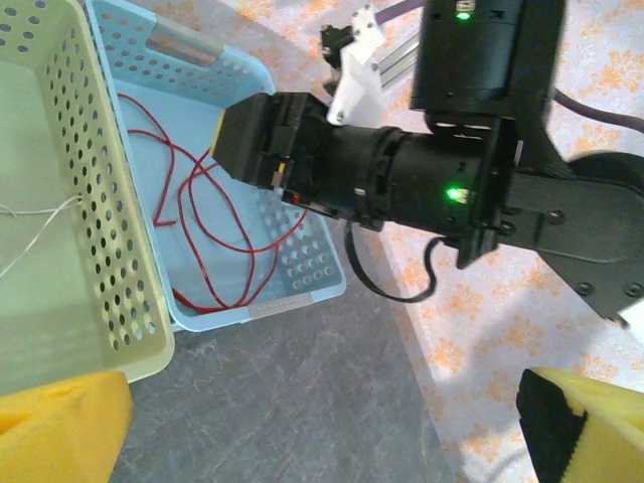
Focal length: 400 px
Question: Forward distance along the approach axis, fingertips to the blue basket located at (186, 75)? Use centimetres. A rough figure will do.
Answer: About 41 centimetres

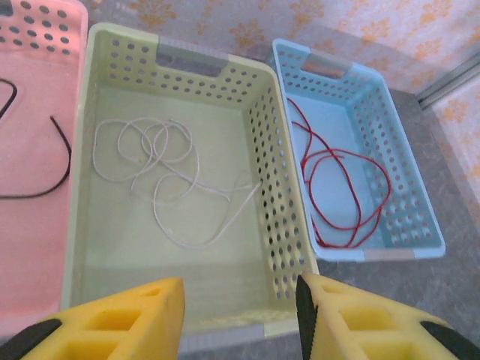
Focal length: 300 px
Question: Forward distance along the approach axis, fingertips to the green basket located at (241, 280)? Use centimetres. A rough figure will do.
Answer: About 18 centimetres

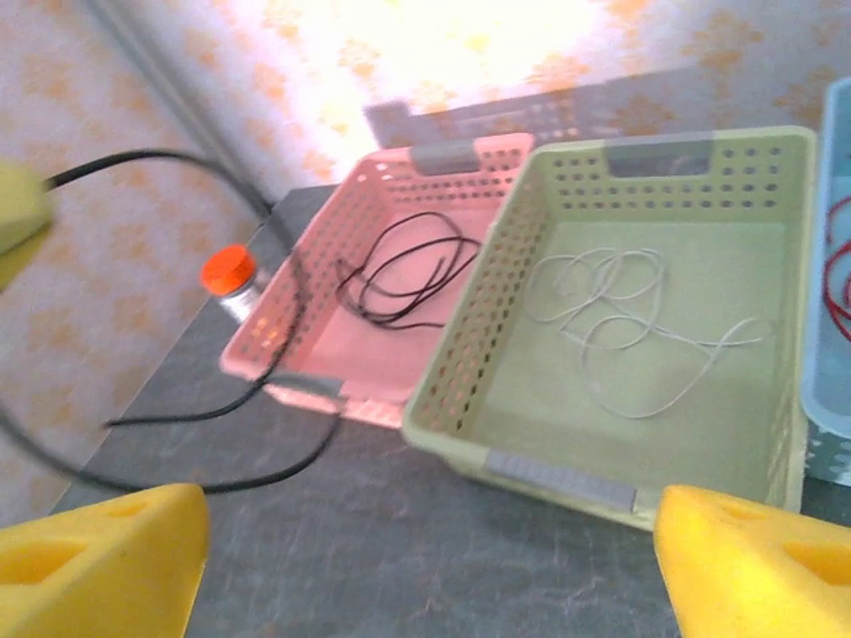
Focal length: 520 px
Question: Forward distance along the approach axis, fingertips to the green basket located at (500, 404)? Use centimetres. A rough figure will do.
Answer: About 26 centimetres

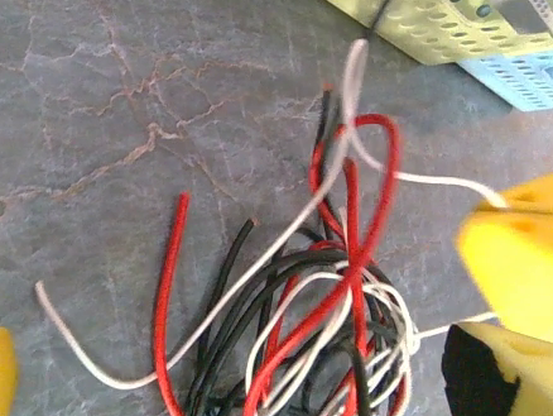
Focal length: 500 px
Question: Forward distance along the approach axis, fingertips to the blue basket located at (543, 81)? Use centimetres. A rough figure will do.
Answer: About 30 centimetres

